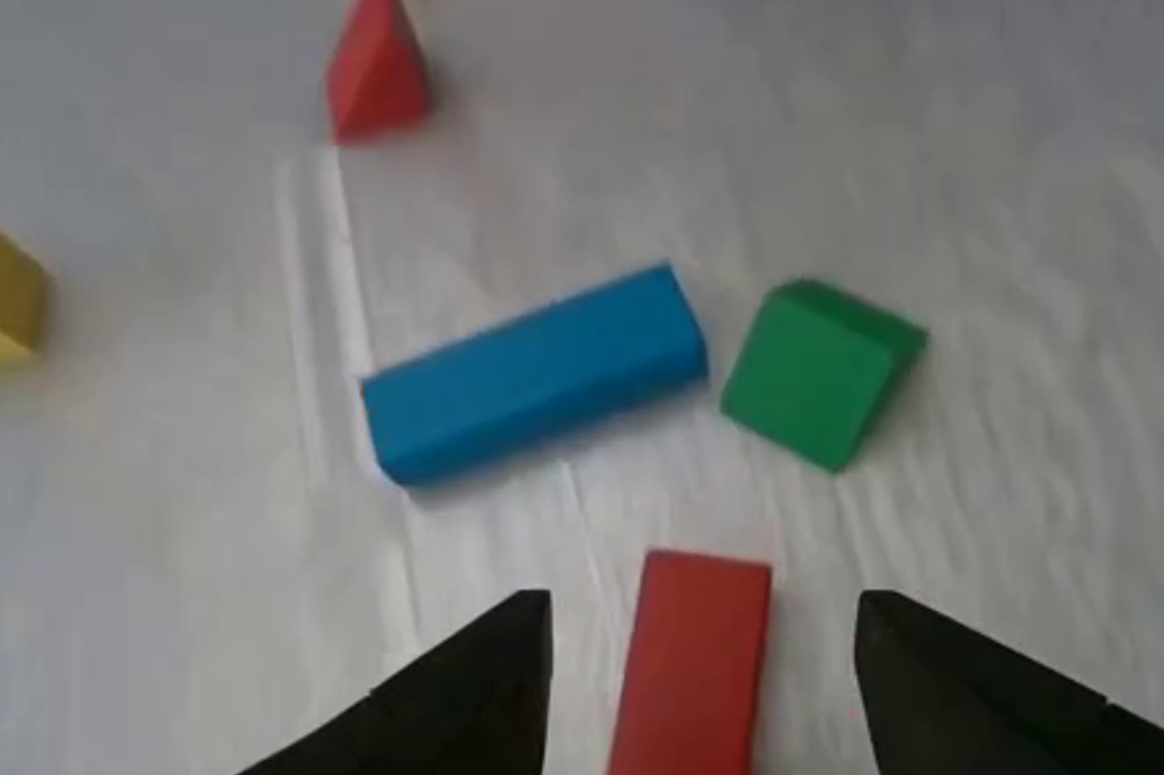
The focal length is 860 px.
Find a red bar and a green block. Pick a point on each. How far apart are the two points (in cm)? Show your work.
Red bar: at (686, 752), depth: about 15.0 cm
Green block: at (818, 371), depth: about 17.6 cm
Difference across the image: about 7.6 cm
Depth difference = 17.6 - 15.0 = 2.6 cm
Straight-line distance = sqrt(difference across the image^2 + depth difference^2) = sqrt(7.6^2 + 2.6^2) = 8.0 cm
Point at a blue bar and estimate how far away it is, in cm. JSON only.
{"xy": [533, 374], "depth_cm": 18.5}
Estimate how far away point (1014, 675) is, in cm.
7.7
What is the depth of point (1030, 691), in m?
0.074
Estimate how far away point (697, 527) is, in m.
0.183
